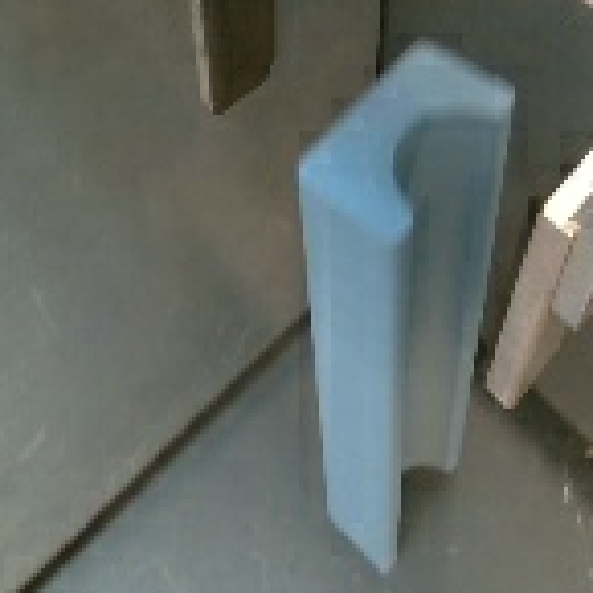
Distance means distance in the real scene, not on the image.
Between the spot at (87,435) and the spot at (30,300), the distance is 33 millimetres.
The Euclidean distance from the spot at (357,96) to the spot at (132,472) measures 123 millimetres.
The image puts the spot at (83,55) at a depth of 189 millimetres.
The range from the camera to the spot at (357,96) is 230 millimetres.
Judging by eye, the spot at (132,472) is 194 millimetres from the camera.
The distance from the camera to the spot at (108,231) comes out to 192 millimetres.
